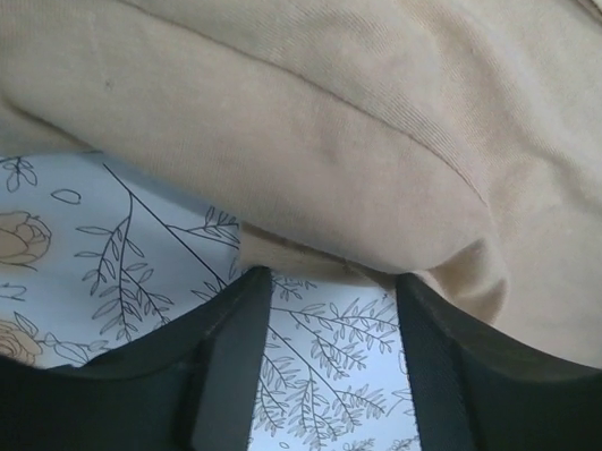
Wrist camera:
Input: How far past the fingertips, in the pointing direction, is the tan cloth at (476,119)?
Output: 1.5in
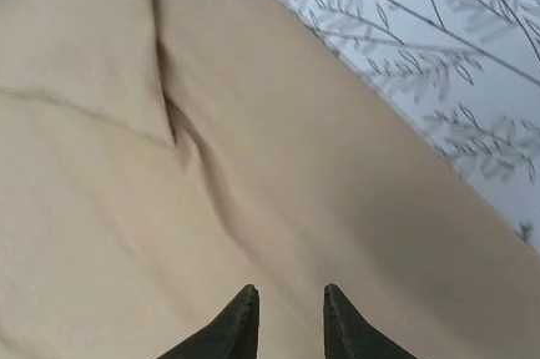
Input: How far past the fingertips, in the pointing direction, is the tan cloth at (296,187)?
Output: 2.5in
